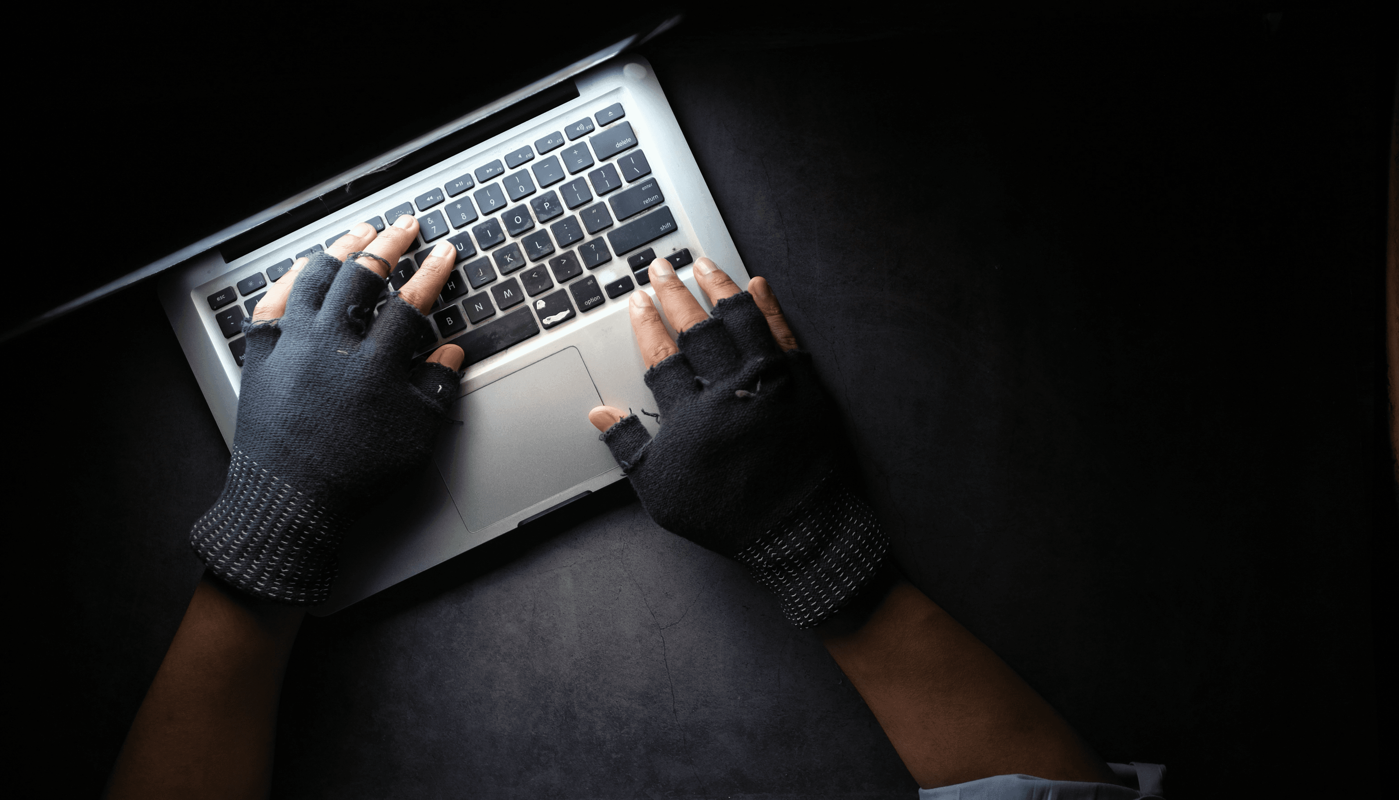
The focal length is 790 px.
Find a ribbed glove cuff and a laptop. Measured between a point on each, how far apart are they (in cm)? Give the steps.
Ribbed glove cuff: pixel (269, 537), depth ~ 46.5 cm
Laptop: pixel (502, 297), depth ~ 47.5 cm
Difference in the image plane ~ 19.7 cm
Depth difference = 47.5 - 46.5 = 1.0 cm
Total distance = sqrt(difference in the image plane**2 + depth difference**2) = sqrt(19.7**2 + 1.0**2) = 19.7 cm
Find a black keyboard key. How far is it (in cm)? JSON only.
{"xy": [497, 336], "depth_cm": 47.5}
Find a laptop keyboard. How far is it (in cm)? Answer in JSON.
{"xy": [515, 238], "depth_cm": 47.5}
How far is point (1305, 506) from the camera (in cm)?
53.1
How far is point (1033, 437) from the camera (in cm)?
53.2
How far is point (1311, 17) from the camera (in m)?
0.509
